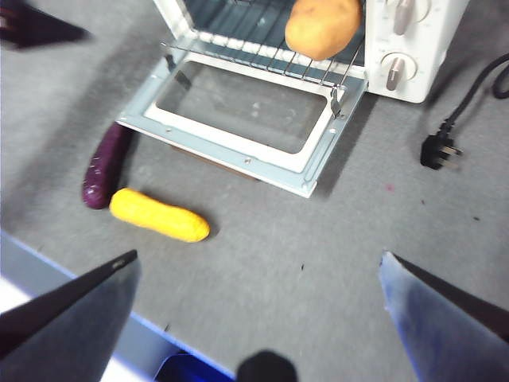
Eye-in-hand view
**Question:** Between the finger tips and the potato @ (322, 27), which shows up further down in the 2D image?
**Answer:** the finger tips

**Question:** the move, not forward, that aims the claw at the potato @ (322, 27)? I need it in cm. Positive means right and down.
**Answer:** [+6.0, -9.3]

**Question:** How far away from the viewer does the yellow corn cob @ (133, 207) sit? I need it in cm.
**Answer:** 43.2

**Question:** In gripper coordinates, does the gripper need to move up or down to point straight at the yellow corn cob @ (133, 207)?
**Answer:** down

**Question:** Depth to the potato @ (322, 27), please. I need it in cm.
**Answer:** 35.0

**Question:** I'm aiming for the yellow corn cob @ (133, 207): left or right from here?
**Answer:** left

